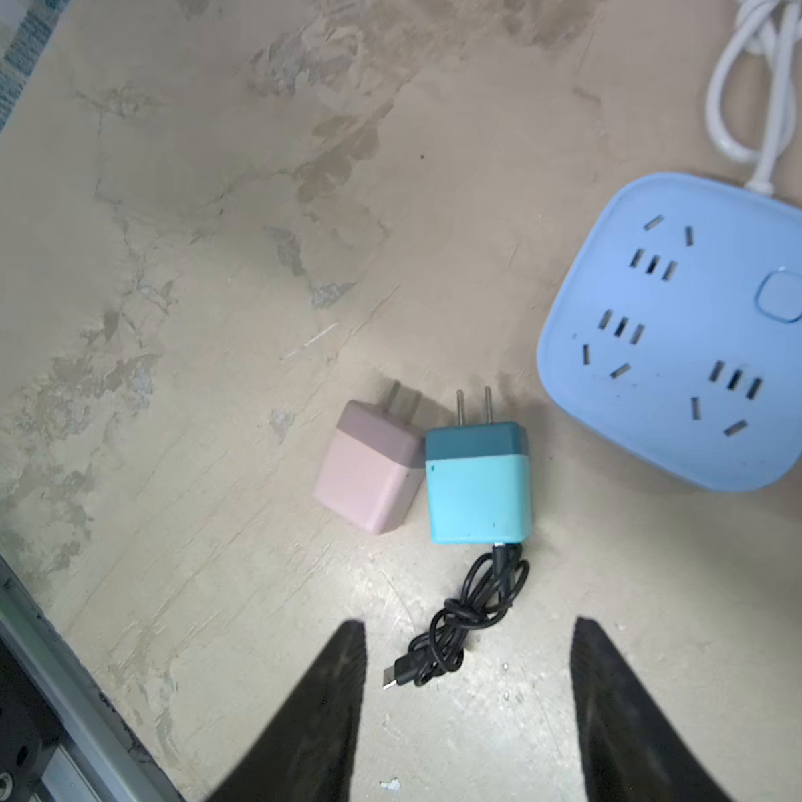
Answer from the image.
If pixels are streamed from the bottom row upward, does the pink plug at (370, 465) arrive after the blue socket at (709, 333)? No.
If the blue plug at (477, 486) were exchanged with the blue socket at (709, 333), would the blue plug at (477, 486) have to travel rightward in the camera's view? Yes.
If a horizontal line sweeps down the photo from its top edge, which would it touch first, the blue socket at (709, 333) or the pink plug at (370, 465)? The blue socket.
To widen the gap between the pink plug at (370, 465) and the blue socket at (709, 333) by moving only the pink plug at (370, 465), should it be shoved right or left in the image? Left.
Shifting the gripper to the camera's left: is that moving closer to the pink plug at (370, 465)? Yes.
